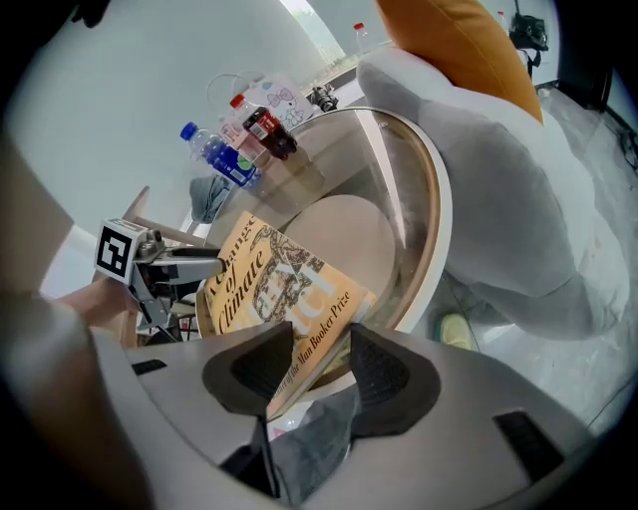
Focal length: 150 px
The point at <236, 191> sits 18.0 in from the camera.
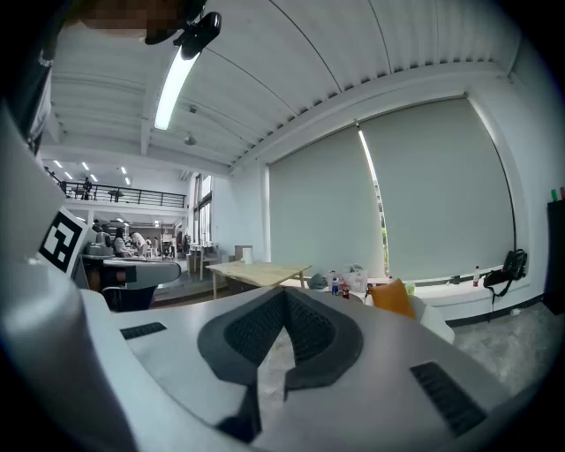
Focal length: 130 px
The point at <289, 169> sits 88.5 in from the camera.
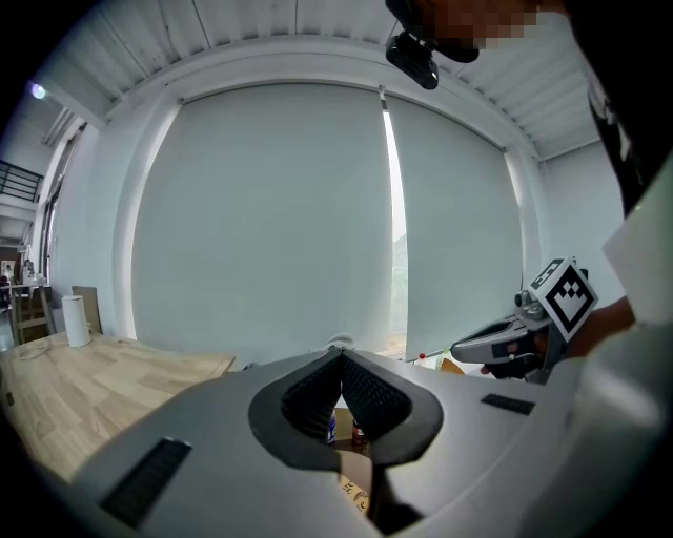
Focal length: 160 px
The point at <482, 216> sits 40.6 in from the camera.
